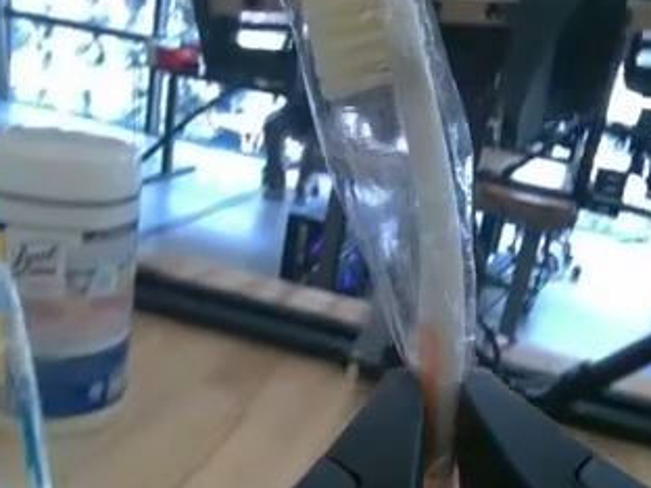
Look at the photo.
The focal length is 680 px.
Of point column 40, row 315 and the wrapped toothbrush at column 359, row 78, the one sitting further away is point column 40, row 315.
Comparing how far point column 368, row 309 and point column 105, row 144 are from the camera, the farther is point column 368, row 309.
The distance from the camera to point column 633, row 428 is 610 mm.
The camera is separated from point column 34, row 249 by 460 mm.
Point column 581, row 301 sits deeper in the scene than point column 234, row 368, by 2928 mm.
